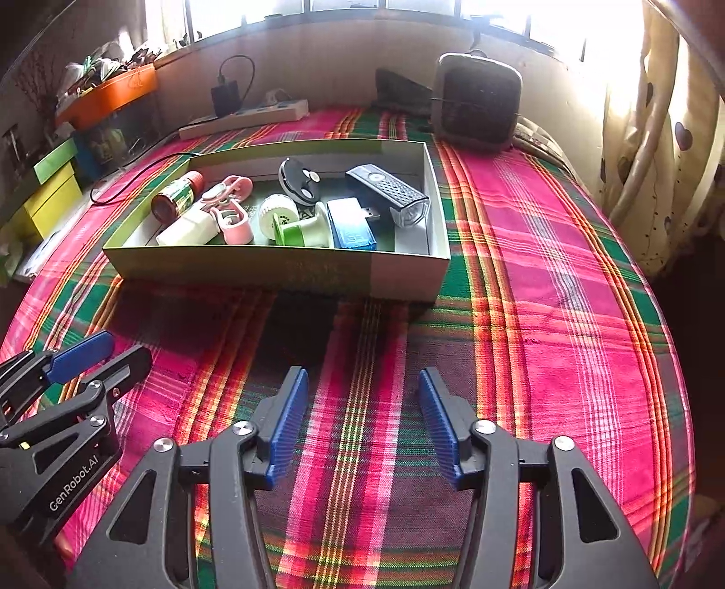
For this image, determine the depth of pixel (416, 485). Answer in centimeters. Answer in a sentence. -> It's about 9.7 centimeters away.
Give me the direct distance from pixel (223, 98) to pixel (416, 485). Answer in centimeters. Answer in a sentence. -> My estimate is 58.9 centimeters.
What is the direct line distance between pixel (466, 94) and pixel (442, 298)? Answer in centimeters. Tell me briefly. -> Around 29.0 centimeters, point to point.
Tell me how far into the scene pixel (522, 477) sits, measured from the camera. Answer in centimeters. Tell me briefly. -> Close to 6.1 centimeters.
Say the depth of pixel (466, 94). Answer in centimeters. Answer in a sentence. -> It's roughly 25.6 centimeters from the lens.
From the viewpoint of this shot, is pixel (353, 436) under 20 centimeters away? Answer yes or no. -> Yes
